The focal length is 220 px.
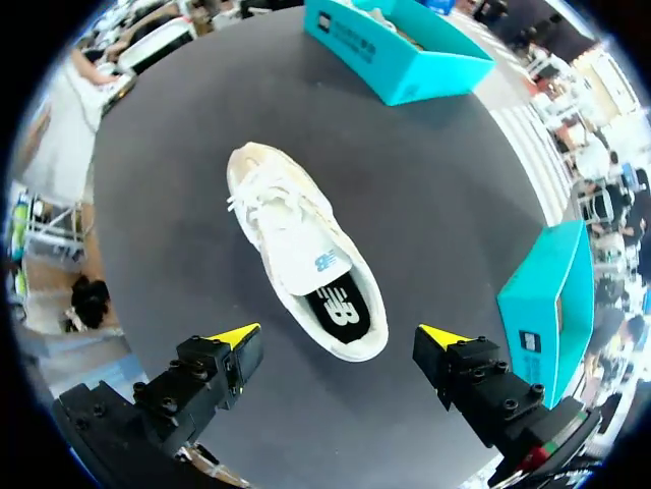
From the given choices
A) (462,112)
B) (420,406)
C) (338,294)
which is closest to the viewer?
(338,294)

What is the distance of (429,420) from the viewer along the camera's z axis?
0.28 meters

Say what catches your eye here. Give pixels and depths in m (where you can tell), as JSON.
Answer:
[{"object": "laces", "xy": [265, 199]}, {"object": "dark insole", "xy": [339, 310], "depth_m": 0.238}]

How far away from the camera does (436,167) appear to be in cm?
32.8

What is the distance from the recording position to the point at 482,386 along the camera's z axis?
0.05 metres

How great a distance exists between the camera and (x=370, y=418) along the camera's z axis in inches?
10.72

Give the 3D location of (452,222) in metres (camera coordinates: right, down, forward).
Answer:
(0.188, -0.047, 0.322)

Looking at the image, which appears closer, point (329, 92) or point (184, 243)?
point (184, 243)

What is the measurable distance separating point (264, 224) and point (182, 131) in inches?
11.86

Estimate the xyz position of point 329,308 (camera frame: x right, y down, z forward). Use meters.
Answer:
(-0.012, 0.065, 0.236)

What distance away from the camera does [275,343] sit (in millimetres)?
265

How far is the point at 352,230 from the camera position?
295 millimetres

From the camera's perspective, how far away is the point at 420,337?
0.326 ft

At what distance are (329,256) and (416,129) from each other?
305 millimetres

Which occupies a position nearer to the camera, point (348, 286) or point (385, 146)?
point (348, 286)

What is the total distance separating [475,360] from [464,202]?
344 mm

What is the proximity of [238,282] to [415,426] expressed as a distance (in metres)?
0.40

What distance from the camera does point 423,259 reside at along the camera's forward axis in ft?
1.01
